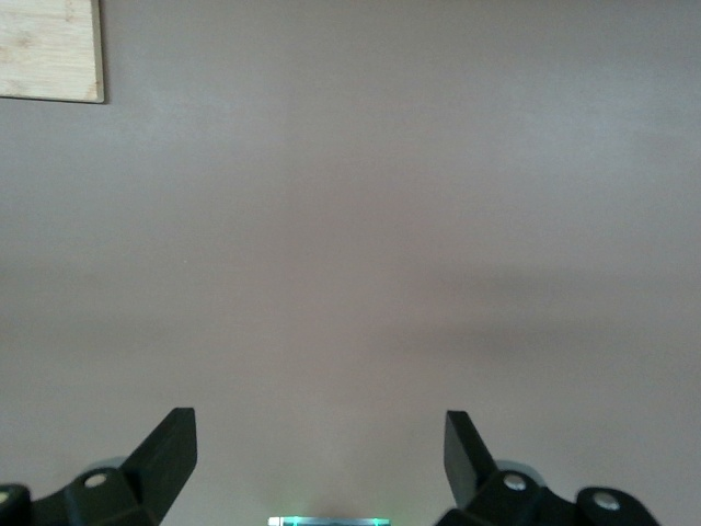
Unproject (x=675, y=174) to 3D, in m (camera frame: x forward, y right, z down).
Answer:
(0.578, 0.443, -0.124)

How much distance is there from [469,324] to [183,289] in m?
0.410

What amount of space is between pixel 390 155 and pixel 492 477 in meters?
0.493

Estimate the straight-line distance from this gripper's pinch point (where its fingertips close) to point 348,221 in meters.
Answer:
0.432

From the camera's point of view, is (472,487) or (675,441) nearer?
(472,487)

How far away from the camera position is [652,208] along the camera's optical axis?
23.09 inches

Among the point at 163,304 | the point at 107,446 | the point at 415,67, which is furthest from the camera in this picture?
the point at 107,446

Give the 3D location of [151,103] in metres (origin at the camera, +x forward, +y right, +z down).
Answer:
(0.540, -0.259, -0.207)

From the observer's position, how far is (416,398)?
63.7 centimetres

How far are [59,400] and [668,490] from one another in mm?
962

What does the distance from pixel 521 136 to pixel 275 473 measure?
61.4 centimetres

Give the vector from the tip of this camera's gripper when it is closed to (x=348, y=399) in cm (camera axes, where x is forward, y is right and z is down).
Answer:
(47.1, 0.4, 14.2)

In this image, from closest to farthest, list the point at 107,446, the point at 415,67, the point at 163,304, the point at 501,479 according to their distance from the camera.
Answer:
the point at 501,479, the point at 415,67, the point at 163,304, the point at 107,446

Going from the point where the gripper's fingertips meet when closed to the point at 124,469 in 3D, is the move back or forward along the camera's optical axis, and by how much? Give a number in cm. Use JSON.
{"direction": "back", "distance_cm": 4.8}

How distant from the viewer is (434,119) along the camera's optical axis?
554 mm

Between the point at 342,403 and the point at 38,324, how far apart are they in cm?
44.9

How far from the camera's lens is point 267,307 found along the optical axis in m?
0.601

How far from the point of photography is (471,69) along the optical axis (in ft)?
1.779

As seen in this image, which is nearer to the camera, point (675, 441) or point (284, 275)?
point (284, 275)

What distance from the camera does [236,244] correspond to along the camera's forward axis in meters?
0.581

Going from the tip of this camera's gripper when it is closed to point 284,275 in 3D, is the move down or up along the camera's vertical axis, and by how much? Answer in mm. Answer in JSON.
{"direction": "up", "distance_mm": 45}

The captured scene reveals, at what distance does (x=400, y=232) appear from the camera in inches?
23.01

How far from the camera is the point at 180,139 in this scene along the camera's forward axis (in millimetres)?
551

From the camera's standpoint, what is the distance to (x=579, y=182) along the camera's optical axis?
22.68 inches

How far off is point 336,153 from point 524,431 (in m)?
0.505

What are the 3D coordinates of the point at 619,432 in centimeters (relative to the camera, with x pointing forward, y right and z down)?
(65.9, 41.8, 26.3)
